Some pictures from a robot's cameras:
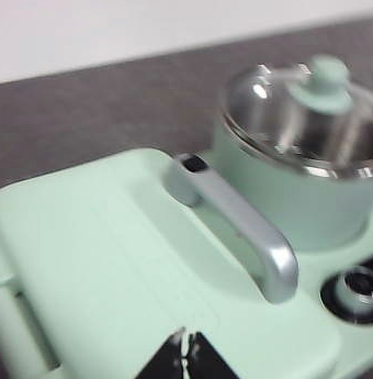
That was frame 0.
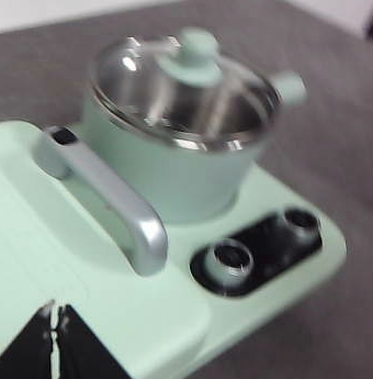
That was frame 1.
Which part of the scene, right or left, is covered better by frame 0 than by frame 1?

left

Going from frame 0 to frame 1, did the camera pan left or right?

right

